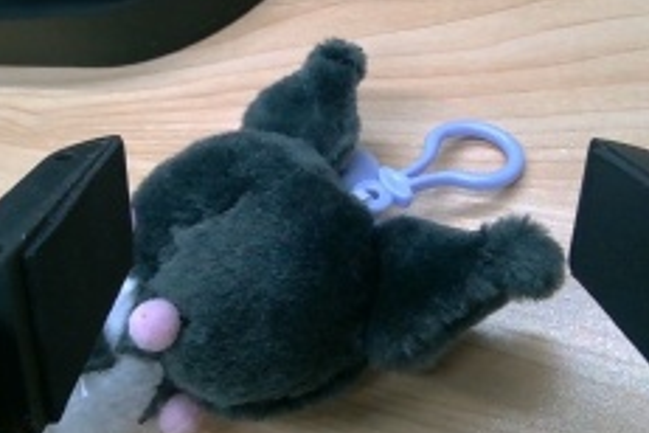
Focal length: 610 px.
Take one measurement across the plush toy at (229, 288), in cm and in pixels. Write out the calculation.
True span ≈ 5.9 cm
Opposite edges: (147, 179), (314, 401)
Span in the image = √((314 - 147)² + (401 - 179)²) = 278 px
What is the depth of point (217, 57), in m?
0.25
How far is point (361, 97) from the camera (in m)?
0.21
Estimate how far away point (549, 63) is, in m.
0.19
